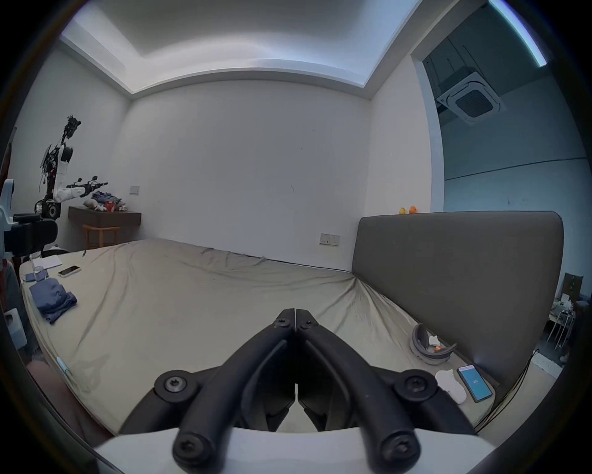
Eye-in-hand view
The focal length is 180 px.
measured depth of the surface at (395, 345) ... 0.452 m
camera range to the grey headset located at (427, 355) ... 0.342 m
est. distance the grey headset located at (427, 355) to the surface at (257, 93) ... 2.245 m
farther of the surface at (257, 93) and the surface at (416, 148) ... the surface at (257, 93)
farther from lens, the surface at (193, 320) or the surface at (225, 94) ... the surface at (225, 94)
